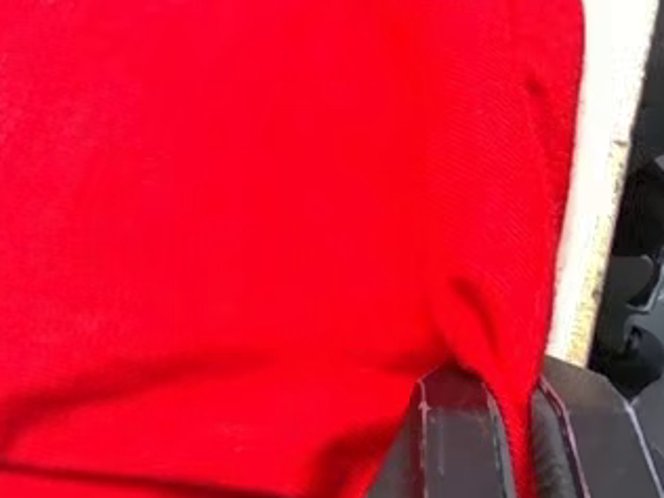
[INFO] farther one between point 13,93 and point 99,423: Point 13,93
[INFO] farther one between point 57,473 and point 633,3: Point 633,3
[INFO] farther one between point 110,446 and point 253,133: Point 253,133
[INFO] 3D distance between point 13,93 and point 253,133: 3.7 cm
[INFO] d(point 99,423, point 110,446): 0.3 cm
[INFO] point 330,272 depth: 10.9 cm
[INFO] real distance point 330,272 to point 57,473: 4.1 cm
